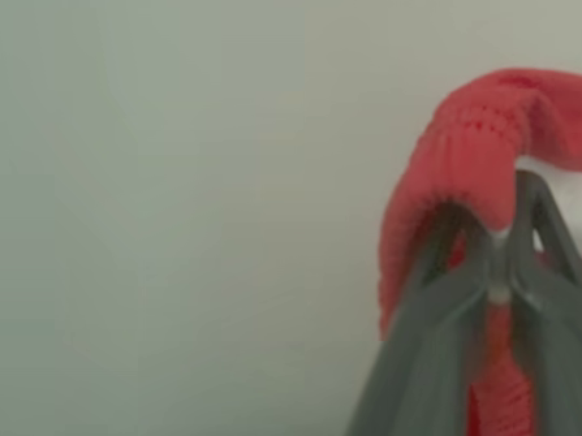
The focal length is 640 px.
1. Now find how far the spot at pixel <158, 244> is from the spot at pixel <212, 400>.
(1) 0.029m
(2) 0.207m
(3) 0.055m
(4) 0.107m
4
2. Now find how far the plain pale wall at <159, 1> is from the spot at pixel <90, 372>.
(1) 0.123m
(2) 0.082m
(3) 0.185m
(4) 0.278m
3
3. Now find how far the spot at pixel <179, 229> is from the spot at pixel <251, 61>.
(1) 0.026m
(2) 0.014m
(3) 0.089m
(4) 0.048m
3
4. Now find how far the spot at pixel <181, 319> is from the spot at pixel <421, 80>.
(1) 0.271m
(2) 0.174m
2
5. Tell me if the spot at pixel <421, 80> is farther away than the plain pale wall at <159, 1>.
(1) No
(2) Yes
2
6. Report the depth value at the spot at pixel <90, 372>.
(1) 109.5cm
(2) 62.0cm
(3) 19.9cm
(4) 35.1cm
4
